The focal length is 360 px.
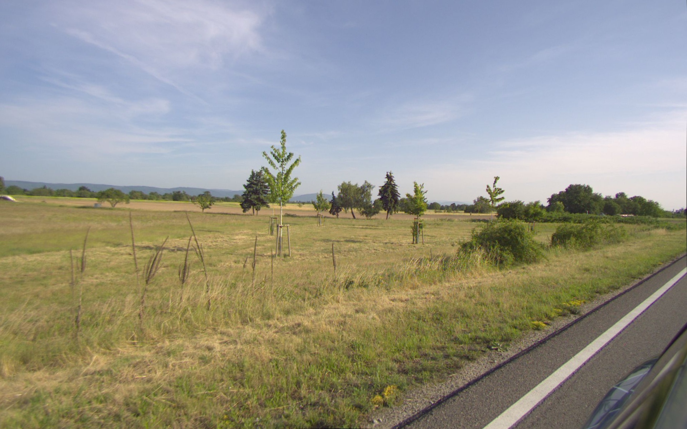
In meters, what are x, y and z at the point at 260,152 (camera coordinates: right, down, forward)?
(-3.64, -2.60, 16.53)

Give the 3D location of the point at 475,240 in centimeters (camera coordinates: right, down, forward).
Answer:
(588, 123, 1529)

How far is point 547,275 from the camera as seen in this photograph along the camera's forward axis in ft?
28.5

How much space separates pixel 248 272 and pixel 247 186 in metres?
67.5

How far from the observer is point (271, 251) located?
17.7 metres

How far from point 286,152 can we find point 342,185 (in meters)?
53.3

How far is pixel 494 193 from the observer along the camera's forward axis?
30.6 metres

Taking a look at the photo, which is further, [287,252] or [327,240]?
[327,240]

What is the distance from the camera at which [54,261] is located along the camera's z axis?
13.0 metres

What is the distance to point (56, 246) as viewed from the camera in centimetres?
1635

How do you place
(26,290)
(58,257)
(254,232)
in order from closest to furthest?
1. (26,290)
2. (58,257)
3. (254,232)

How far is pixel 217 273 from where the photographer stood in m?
11.8

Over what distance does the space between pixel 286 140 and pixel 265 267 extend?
20.7ft

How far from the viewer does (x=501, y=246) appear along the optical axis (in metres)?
15.7

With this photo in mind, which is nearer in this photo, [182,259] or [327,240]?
[182,259]

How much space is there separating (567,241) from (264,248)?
679 inches

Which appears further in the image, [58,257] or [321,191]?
[321,191]

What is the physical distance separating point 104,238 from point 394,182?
57516mm

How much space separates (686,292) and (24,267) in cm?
1758

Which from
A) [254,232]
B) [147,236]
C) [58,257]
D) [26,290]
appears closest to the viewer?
[26,290]

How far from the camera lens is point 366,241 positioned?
77.4ft

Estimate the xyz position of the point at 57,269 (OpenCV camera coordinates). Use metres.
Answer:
(-9.23, 1.86, 11.63)

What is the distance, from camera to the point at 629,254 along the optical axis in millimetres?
13011
